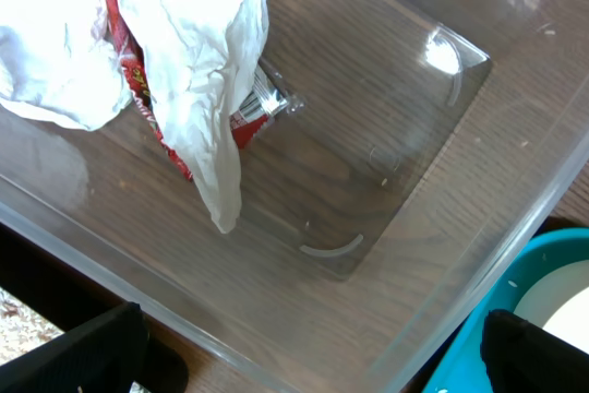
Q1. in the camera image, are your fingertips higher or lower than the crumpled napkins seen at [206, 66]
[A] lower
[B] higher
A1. [A] lower

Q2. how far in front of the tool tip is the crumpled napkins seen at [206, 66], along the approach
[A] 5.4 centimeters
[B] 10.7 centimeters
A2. [B] 10.7 centimeters

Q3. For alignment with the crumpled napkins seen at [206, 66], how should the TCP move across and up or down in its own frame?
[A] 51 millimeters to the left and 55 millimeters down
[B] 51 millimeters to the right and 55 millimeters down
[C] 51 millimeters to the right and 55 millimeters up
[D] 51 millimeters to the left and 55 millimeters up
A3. [D] 51 millimeters to the left and 55 millimeters up

